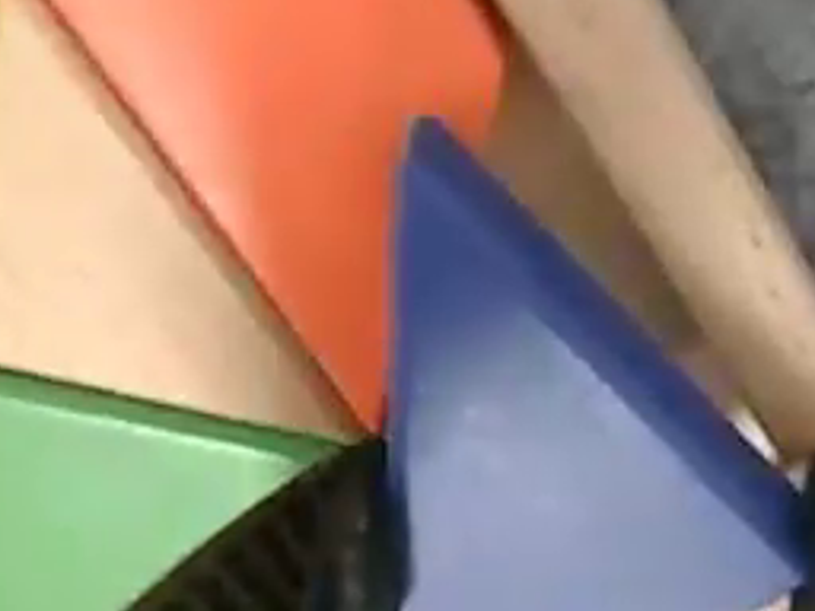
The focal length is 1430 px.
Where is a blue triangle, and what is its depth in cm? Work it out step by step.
Position in the image: (533, 463)
Opposite edges: (389, 459), (767, 464)
Span in the image = √((767 − 389)² + (464 − 459)²) = 378 px
True span ≈ 3.0 cm
Depth = focal length × true span / span in the image = 1430 × 3.0 / 378 = 11.3 cm
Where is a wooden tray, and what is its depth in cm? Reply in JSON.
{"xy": [609, 46], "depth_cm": 10.2}
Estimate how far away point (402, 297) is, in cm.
10.4
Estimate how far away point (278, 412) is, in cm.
11.5
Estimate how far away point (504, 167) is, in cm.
11.4
